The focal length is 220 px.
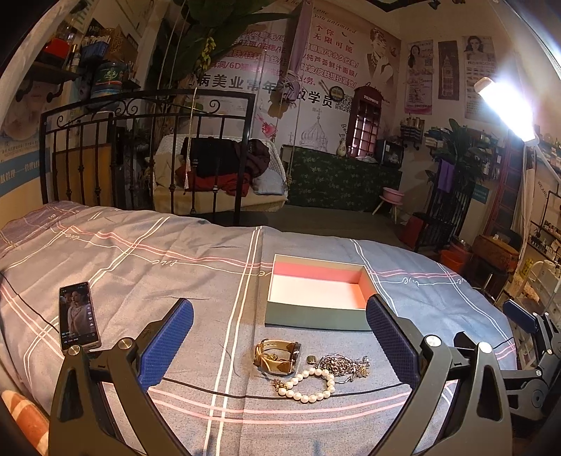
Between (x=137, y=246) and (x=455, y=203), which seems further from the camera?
(x=455, y=203)

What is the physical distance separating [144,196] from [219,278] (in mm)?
1591

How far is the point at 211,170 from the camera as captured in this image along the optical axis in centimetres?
158.8

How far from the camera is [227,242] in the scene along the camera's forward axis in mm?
568

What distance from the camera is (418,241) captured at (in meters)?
1.861

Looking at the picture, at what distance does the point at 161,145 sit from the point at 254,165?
891 millimetres

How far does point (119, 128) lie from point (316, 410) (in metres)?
1.815

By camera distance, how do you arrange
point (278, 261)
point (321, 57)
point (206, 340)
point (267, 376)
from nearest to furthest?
point (267, 376) → point (206, 340) → point (278, 261) → point (321, 57)

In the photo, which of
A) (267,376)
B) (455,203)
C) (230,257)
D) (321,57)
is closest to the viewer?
(267,376)

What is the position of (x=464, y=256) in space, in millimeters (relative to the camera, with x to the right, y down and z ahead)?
(1987, 213, 1684)

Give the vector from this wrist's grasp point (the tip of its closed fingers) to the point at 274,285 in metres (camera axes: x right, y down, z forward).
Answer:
(-0.012, 0.064, 0.299)

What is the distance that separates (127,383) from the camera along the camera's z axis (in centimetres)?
4.2

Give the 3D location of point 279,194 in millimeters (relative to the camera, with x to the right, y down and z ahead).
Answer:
(-6, -329, 1687)

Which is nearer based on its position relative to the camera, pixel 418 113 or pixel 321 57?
pixel 321 57

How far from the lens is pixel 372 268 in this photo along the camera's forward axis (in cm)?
54.2

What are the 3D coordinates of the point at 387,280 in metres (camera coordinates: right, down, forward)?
(0.274, 0.113, 0.492)

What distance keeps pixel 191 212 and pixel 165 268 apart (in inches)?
44.71

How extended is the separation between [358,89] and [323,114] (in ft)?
2.591

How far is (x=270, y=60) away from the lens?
215.6cm

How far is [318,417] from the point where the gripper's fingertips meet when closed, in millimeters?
183

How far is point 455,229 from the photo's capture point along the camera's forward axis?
6.925 feet

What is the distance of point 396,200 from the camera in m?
2.715

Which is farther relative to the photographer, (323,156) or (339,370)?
(323,156)

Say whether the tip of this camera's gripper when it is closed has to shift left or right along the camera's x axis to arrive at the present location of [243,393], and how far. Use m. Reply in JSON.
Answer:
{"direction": "left", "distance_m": 0.043}

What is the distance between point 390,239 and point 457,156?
1.435 m

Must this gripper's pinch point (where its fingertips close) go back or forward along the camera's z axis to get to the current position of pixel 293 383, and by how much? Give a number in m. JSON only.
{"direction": "forward", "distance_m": 0.092}

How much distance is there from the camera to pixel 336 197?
282.6 centimetres
